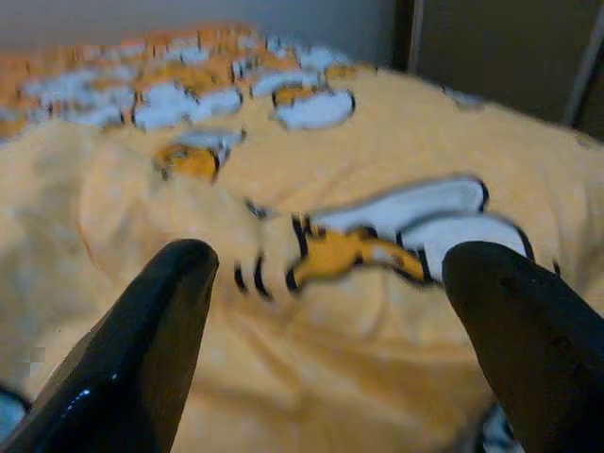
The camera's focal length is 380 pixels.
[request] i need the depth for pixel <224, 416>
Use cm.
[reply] Around 24.0 centimeters.
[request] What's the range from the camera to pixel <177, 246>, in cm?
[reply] 9.4 centimeters, roughly.
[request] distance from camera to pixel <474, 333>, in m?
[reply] 0.092 meters from the camera.
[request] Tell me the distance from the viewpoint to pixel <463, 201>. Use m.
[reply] The camera is 0.361 meters from pixel <463, 201>.
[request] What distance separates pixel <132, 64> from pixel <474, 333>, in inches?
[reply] They're about 41.9 inches apart.
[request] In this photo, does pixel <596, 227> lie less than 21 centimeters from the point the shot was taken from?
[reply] no
